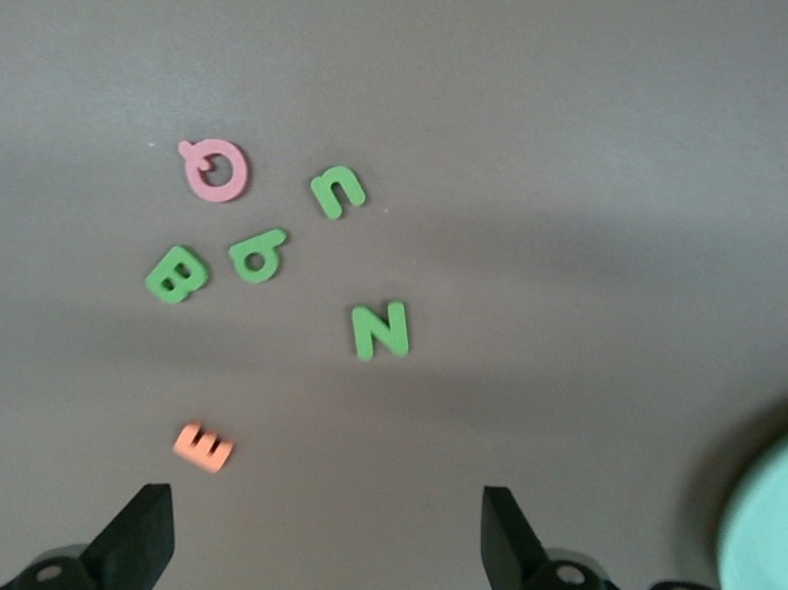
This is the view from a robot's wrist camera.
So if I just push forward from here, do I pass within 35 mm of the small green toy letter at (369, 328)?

no

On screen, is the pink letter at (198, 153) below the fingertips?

no

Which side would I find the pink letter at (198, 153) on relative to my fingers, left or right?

left

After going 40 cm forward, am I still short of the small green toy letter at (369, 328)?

no

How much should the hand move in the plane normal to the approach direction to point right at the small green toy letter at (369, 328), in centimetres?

right: 1.6 cm and up: 4.3 cm

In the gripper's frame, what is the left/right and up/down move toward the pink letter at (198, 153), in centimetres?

left: 7.5 cm and up: 13.9 cm

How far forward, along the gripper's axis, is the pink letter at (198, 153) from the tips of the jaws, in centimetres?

12.4 cm

